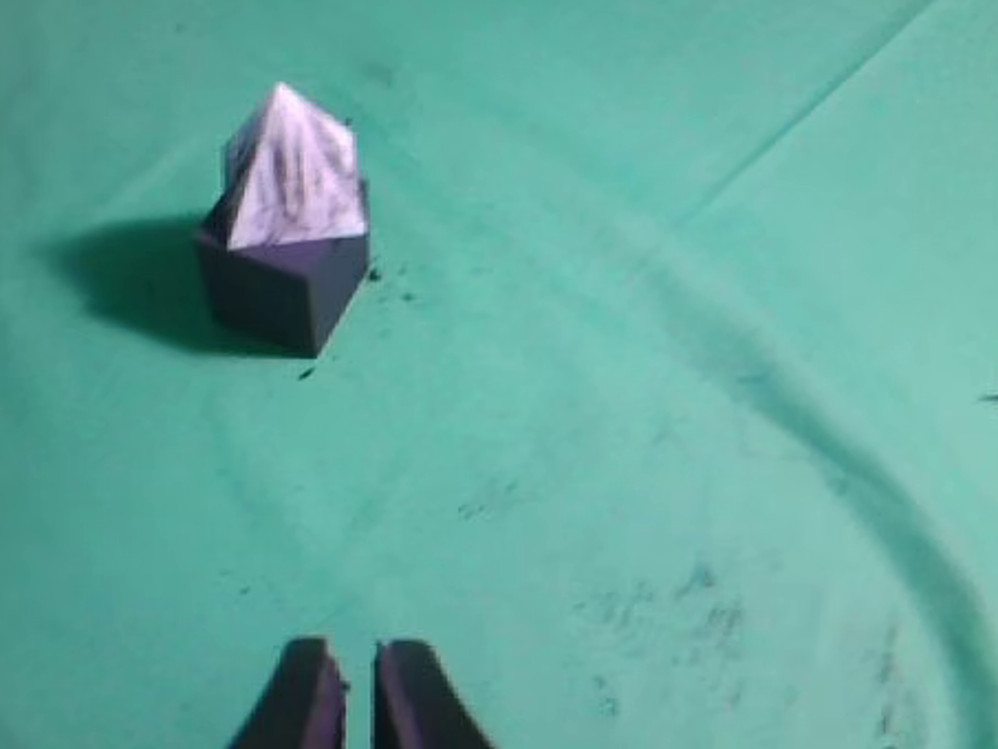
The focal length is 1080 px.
Judging by the image, how wide do you think the pyramid at <280, 245> is (cm)? Digits only.

7.1

What is the depth value of the pyramid at <280, 245> (cm)? Digits only.

46.1

Need to know how long the pyramid at <280, 245> is before moving on. [cm] Digits only.

10.9

